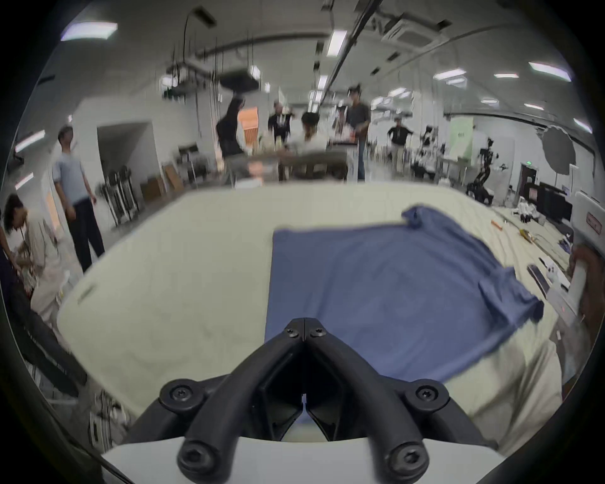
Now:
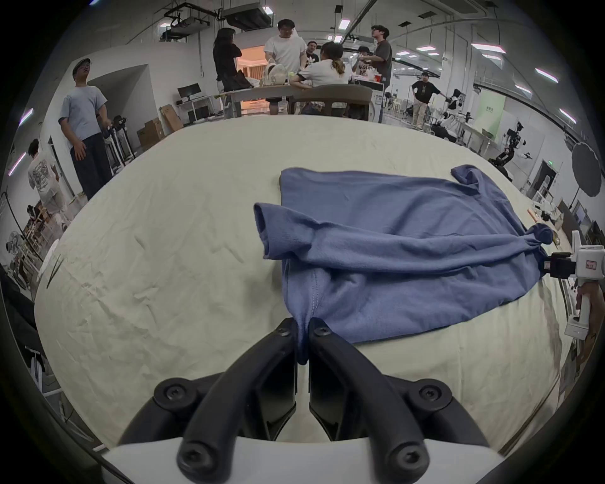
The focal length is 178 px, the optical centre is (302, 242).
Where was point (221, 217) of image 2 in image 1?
[237, 262]
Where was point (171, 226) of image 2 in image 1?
[203, 268]
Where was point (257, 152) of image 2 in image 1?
[256, 219]
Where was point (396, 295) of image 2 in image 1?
[340, 296]
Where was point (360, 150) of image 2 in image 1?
[328, 211]
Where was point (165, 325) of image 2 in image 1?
[206, 318]
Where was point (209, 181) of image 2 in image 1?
[225, 240]
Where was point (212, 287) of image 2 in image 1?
[236, 298]
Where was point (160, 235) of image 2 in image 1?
[196, 273]
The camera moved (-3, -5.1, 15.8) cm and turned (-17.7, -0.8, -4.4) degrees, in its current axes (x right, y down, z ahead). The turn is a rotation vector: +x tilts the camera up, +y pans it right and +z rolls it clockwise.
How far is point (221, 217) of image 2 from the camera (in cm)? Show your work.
Match in image 1: (237, 262)
Lens distortion: too large to triangulate
Depth ≈ 23.2 cm
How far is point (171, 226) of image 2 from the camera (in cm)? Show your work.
Match in image 1: (203, 268)
Lens distortion: too large to triangulate
Depth ≈ 22.2 cm
